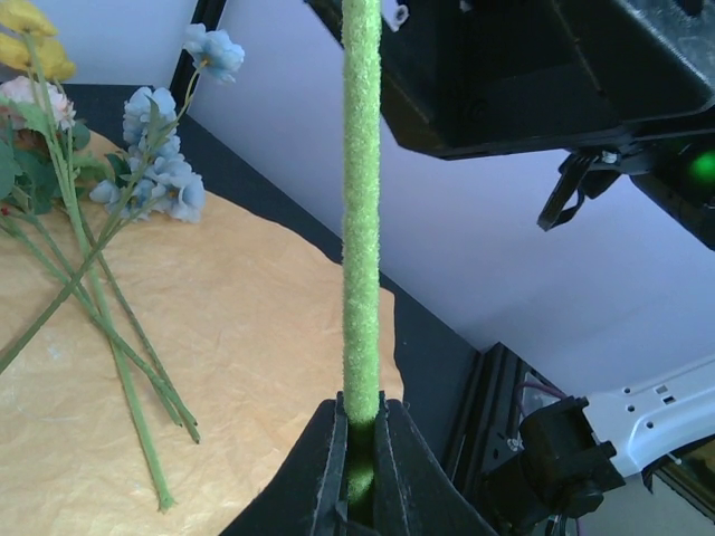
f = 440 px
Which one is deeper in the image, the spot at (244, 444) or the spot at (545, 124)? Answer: the spot at (244, 444)
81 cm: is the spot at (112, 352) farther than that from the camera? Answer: no
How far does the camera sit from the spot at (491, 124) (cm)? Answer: 13.7 cm
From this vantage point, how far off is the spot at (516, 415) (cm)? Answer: 61.2 cm
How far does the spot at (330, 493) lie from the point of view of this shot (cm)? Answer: 6.4 cm
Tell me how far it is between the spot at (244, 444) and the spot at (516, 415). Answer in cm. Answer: 40.3 cm
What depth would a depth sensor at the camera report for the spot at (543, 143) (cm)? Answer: 12.9 cm
